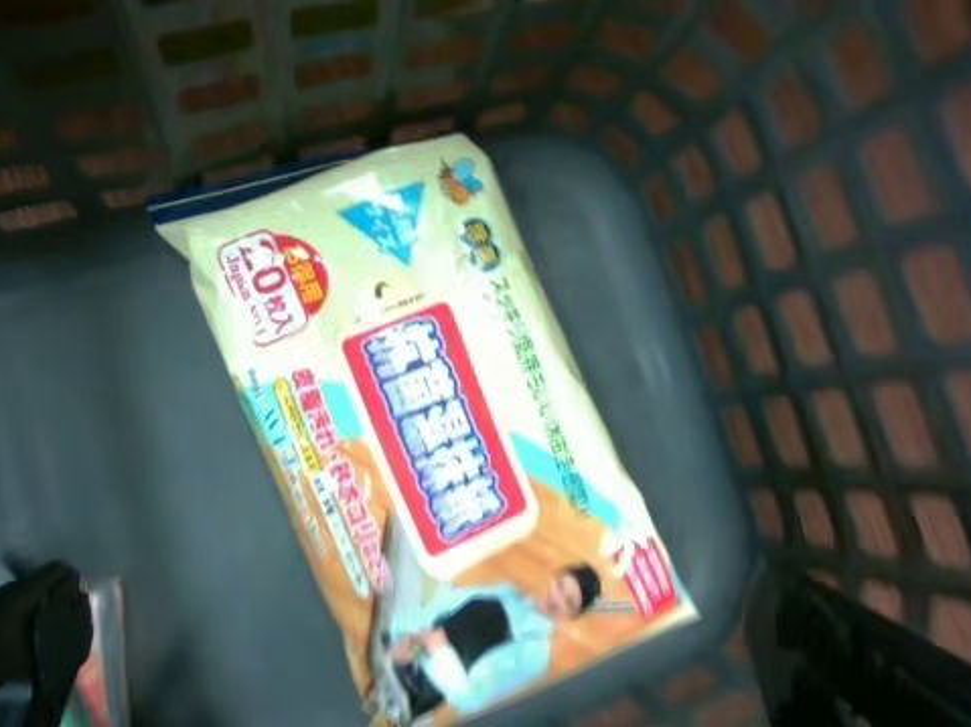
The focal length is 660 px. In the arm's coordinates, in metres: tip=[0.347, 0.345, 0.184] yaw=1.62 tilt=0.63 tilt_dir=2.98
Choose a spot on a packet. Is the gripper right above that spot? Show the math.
Packet: pixel (483, 545)
Going straight down, the gripper lands at: (353, 522)
Gap right in the picture ≈ 0.046 m
Gap up in the picture ≈ -0.007 m
Picture right, in the arm's axes = (cos(yaw), sin(yaw)) = (cos(1.62), sin(1.62)) = (-0.049, 0.999)
Picture up, in the arm's axes = (-sin(yaw), cos(yaw)) = (-0.999, -0.049)
Move = gap right × picture right + gap up × picture up = 0.046 × (-0.049, 0.999) + (-0.007) × (-0.999, -0.049) = (0.005, 0.046) m
Goal = tip + move = (0.347, 0.345) + (0.005, 0.046) = (0.352, 0.391) m
Length of the move = √(0.005² + 0.046²) = 0.046 m
Lined up (within 0.02 m)? 0.046 ≥ 0.02, so no
